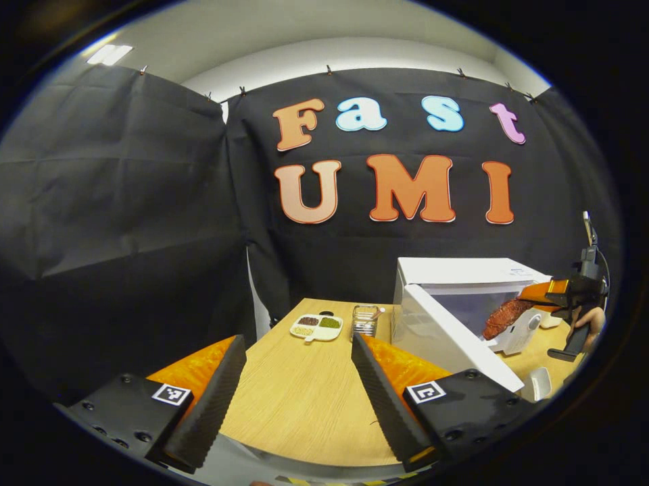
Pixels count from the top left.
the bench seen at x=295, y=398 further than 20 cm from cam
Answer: yes
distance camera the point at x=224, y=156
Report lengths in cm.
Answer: approx. 98.6 cm
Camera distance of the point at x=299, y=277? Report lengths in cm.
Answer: approx. 107.3 cm
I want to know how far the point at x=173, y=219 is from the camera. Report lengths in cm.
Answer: approx. 64.7 cm
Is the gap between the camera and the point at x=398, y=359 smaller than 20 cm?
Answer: yes
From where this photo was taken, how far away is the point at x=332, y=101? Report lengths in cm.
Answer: approx. 85.2 cm
